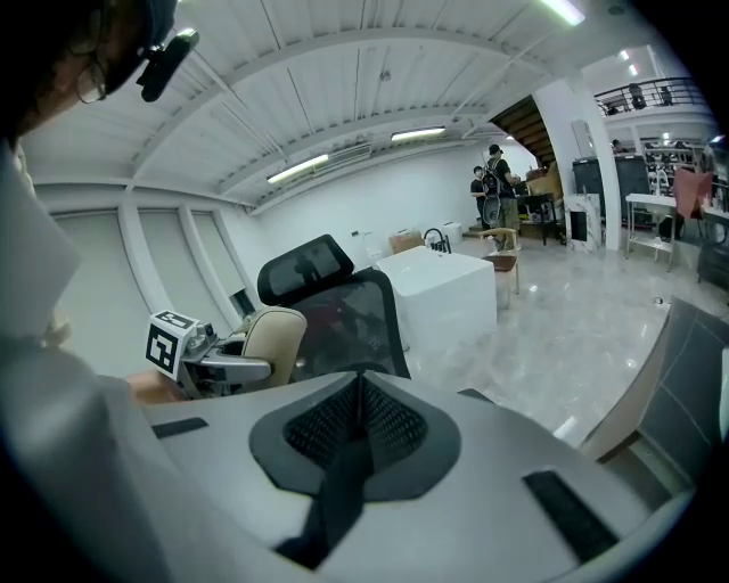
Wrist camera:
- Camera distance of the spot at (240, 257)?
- around 2.93 metres
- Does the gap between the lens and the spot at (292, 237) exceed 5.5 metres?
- no
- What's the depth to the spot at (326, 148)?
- around 2.86 metres
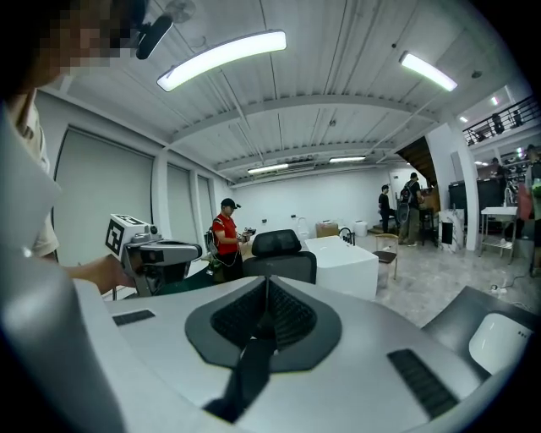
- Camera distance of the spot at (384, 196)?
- around 3.23 metres
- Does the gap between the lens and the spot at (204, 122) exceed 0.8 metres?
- yes
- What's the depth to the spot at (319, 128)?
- around 2.41 metres
